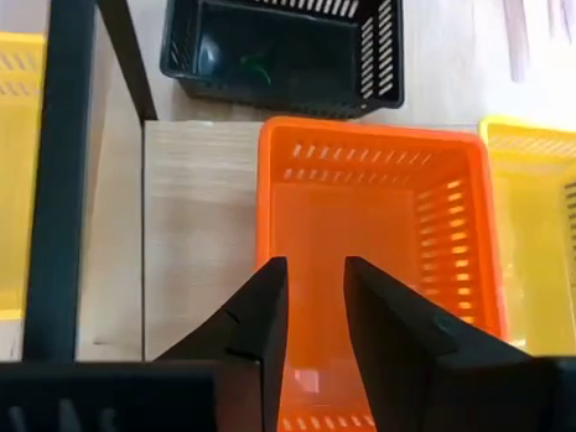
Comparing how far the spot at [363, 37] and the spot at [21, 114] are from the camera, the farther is the spot at [363, 37].
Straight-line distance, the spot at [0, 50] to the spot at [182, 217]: 13.8 cm.
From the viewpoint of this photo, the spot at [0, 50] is 22.2 cm away.
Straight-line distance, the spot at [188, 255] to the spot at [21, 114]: 15.5 cm.
